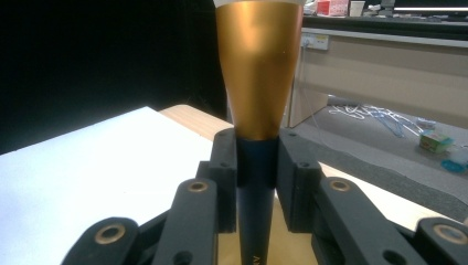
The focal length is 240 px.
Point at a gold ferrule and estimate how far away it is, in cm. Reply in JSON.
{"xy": [258, 24], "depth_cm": 6.9}
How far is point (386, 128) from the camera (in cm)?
183.1
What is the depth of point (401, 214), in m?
0.296
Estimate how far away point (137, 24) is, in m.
1.062
